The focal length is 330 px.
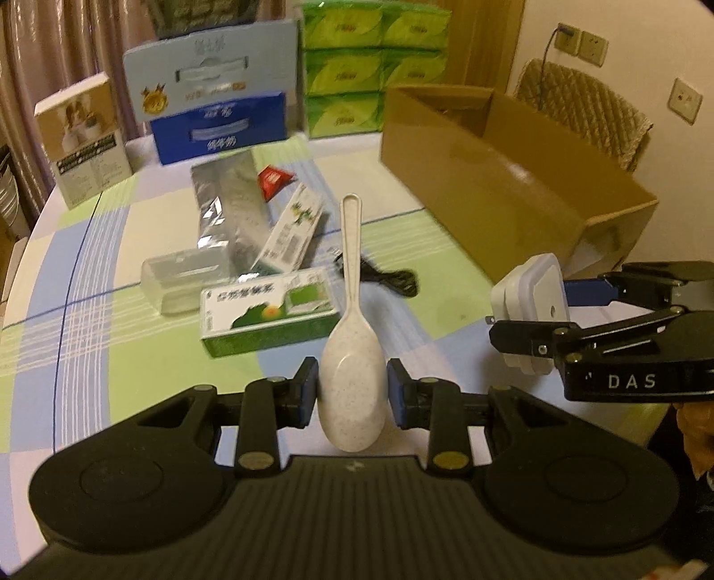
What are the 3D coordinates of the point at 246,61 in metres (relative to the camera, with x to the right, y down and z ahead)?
(-0.168, -0.346, 0.411)

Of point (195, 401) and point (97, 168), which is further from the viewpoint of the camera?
point (97, 168)

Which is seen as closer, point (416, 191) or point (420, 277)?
point (420, 277)

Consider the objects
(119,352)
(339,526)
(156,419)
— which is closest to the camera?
(339,526)

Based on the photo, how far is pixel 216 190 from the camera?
0.331 metres

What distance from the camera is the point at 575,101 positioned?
0.645 m

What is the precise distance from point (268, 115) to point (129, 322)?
39.7 cm

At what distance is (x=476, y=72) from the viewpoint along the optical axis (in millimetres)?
804

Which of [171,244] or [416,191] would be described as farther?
[416,191]

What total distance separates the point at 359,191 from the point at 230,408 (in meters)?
0.389

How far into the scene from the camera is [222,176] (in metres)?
0.342

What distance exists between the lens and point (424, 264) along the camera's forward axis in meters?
0.358

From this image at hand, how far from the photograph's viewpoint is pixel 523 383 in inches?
10.30

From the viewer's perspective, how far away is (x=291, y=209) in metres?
0.345

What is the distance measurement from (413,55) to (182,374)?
0.587m

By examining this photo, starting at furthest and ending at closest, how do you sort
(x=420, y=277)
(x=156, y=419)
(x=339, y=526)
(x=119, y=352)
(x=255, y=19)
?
(x=255, y=19) > (x=420, y=277) > (x=119, y=352) > (x=156, y=419) > (x=339, y=526)

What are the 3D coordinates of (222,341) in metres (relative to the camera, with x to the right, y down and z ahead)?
(-0.108, 0.046, 0.253)

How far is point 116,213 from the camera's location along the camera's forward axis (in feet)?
1.287

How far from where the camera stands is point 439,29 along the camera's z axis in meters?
0.449

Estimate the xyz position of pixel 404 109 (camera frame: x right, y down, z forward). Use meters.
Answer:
(0.065, -0.229, 0.387)

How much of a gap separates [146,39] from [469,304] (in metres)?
1.532

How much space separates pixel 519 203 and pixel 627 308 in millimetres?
239

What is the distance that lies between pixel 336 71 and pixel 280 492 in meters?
0.568
